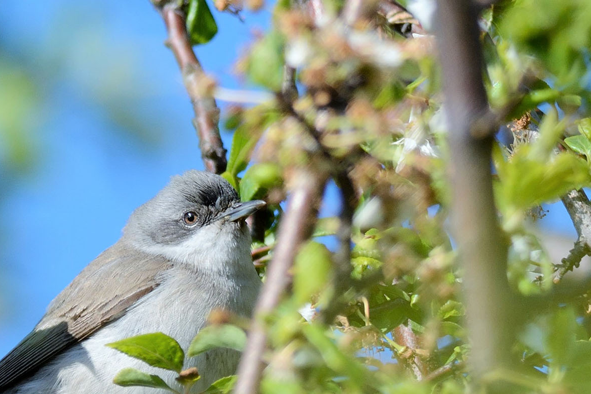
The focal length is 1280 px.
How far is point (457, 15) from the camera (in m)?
0.265
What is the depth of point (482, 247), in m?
0.263
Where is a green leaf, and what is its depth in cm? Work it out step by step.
Pixel: (152, 350)
Edge pixels: (107, 343), (183, 357)
Apparent size = sqrt((183 - 107)**2 + (357 - 343)**2) = 77 px
Actual size ~ 2.0 cm
Depth = focal length * actual size / apparent size = 1280 * 2.0 / 77 = 33.2 cm
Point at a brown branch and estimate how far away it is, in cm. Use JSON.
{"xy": [257, 341], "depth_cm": 27.3}
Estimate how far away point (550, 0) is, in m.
0.268
